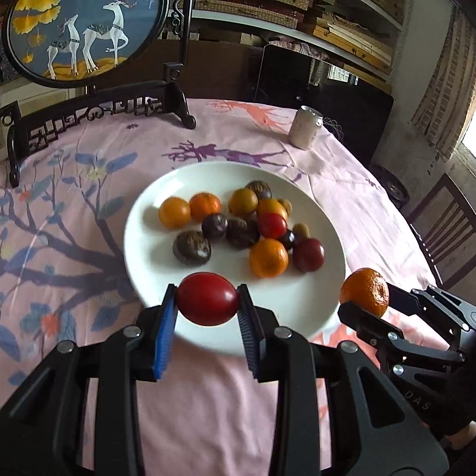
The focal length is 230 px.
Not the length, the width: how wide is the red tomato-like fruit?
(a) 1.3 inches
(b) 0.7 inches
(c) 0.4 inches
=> a
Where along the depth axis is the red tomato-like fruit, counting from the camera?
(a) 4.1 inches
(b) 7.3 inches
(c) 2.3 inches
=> a
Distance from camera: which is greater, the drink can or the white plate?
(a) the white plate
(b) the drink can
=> b
